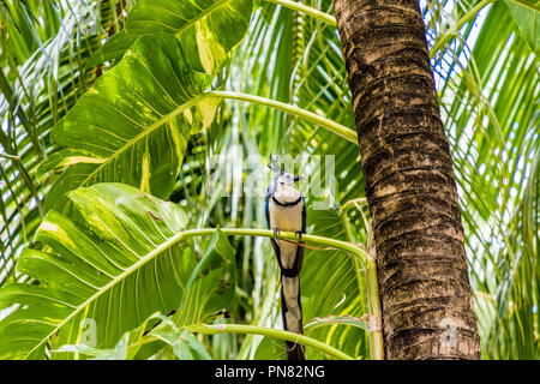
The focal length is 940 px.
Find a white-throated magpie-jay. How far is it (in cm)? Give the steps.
Pixel: (287, 251)
Endpoints: (270, 157), (297, 359)
Span in the image = √((297 − 270)² + (359 − 157)²) = 204 px
Actual span ≈ 42.0 cm
Distance = focal length × actual span / span in the image = 940 × 42.0 / 204 = 193.5 cm
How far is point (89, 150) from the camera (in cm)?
169.6
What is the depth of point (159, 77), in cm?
163.8
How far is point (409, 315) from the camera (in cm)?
131.7
